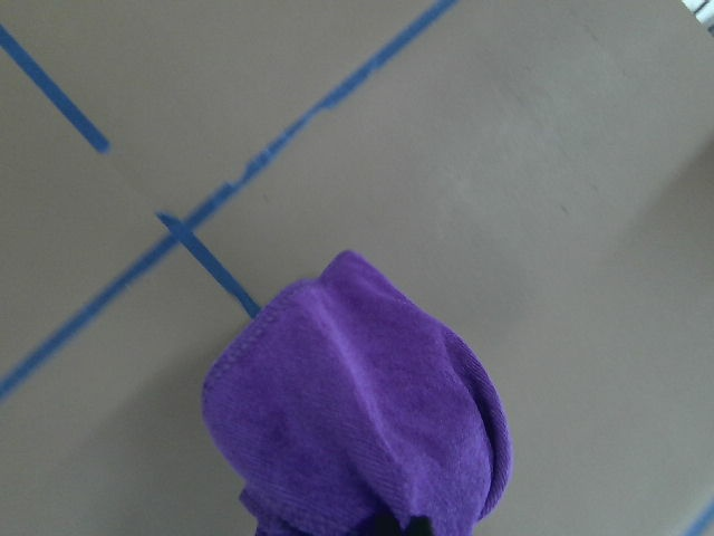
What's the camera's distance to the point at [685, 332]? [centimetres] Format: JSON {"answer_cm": 39.0}
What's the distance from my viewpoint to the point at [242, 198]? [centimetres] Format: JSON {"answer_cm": 35.6}
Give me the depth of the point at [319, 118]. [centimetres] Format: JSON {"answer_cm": 36.6}
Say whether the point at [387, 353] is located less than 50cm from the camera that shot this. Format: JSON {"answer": true}
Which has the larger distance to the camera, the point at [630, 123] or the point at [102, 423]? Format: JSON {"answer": "point at [630, 123]"}
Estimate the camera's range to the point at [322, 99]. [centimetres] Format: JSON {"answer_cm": 36.7}
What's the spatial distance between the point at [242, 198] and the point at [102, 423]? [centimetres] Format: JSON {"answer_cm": 17.4}
